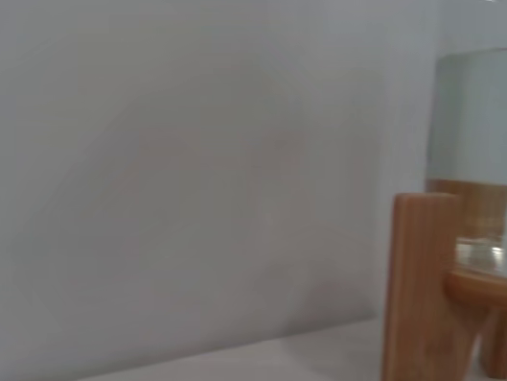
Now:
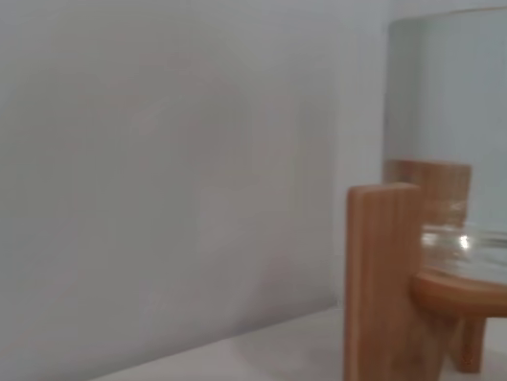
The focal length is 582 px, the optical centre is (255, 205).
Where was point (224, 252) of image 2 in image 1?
[276, 257]
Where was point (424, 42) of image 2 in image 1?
[467, 75]
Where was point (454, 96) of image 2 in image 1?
[491, 121]
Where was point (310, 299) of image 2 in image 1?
[350, 310]
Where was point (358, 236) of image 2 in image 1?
[402, 234]
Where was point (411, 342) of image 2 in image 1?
[444, 331]
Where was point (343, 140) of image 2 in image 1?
[390, 164]
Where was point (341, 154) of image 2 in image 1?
[387, 177]
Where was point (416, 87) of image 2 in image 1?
[458, 113]
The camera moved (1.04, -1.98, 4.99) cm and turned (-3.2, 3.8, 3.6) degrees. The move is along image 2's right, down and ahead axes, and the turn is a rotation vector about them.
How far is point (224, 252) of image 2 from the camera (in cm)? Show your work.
Same point in image 1: (276, 257)
Lens distortion: small
With the camera's turn undone = (276, 257) rotated by (3.2, -3.8, -3.6) degrees = (240, 224)
Shift in y = 224 - 252 = -28 px
Pixels from centre = 224 - 205 = 19 px
Depth = (focal length * move down - pixels from centre * move ahead) / shift = (582 * (-1.98) - 19 * 4.99) / (-28) = (-1152.36 - 94.81) / (-28) = -1247.17 / (-28) = 44.5 cm
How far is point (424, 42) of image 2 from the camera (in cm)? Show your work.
Same point in image 1: (467, 75)
Lens distortion: small
With the camera's turn undone = (467, 75) rotated by (3.2, -3.8, -3.6) degrees = (418, 32)
Shift in y = 32 - 42 = -10 px
Pixels from centre = 32 - 205 = -173 px
Depth = (focal length * move down - pixels from centre * move ahead) / shift = (582 * (-1.98) - (-173) * 4.99) / (-10) = (-1152.36 - (-863.27)) / (-10) = -289.09 / (-10) = 28.9 cm
